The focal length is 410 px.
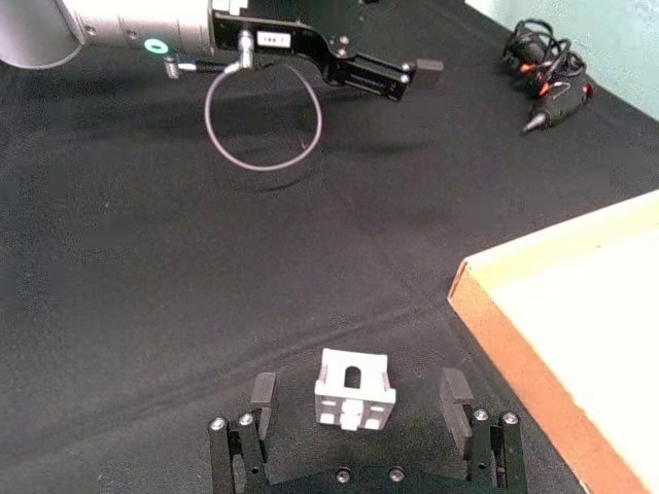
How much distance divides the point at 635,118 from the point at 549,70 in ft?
0.348

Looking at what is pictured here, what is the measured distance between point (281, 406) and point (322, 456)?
32 mm

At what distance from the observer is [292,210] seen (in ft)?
0.992

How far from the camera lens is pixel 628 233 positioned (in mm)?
294

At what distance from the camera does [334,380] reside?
0.210 meters

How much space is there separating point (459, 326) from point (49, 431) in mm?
224

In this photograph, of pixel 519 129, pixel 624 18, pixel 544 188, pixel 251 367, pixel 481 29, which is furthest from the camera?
pixel 624 18

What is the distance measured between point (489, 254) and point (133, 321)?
0.210 metres

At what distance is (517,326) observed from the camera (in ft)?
0.666

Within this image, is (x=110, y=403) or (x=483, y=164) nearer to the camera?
(x=110, y=403)

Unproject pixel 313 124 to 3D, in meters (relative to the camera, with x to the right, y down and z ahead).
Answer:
(-0.014, -0.115, 0.375)

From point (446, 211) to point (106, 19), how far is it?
0.842 ft

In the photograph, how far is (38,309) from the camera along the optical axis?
23.9 cm

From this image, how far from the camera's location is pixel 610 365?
9.13 inches

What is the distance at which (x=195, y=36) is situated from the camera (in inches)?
9.71

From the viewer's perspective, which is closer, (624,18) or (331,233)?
(331,233)

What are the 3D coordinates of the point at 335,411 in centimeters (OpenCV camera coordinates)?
(0.3, 7.7, 19.0)

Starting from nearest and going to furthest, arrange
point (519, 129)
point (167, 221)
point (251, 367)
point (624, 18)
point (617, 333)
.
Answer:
point (251, 367)
point (617, 333)
point (167, 221)
point (519, 129)
point (624, 18)

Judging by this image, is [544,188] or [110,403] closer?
[110,403]

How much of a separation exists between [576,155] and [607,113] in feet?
0.319

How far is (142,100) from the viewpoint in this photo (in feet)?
1.278

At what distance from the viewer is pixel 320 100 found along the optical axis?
40.4 centimetres

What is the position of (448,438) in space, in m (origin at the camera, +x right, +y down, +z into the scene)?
(0.060, 0.096, 0.202)
